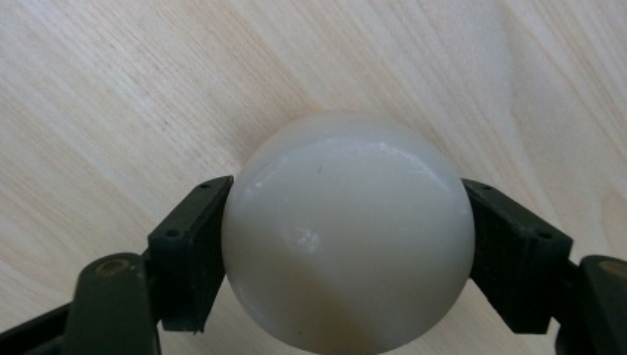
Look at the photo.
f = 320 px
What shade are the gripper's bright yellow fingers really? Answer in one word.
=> Black
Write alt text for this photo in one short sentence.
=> A smooth, pale rounded object sits between two dark gripper fingers above a wood-grain surface.
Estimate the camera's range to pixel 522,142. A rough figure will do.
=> 124 mm
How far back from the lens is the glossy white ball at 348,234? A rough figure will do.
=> 75 mm
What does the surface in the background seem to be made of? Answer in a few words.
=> Light wood or wood-look laminate
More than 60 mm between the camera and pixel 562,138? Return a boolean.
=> true
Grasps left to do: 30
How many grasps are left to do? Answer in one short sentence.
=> There are 30 grasps left to do.
